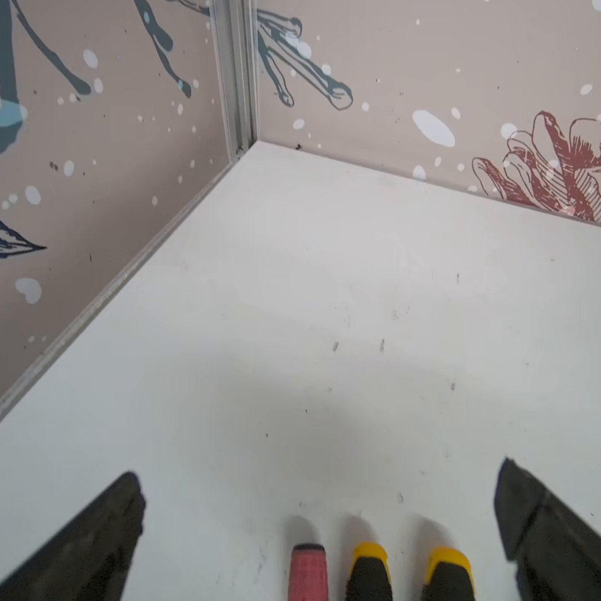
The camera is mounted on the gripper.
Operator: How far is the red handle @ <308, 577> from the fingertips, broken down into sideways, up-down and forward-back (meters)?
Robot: Shift 0.007 m left, 0.135 m down and 0.046 m forward.
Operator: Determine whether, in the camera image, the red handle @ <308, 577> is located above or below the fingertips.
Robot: The red handle @ <308, 577> appears below the fingertips in the camera image.
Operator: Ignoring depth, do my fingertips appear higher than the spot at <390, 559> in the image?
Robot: Yes.
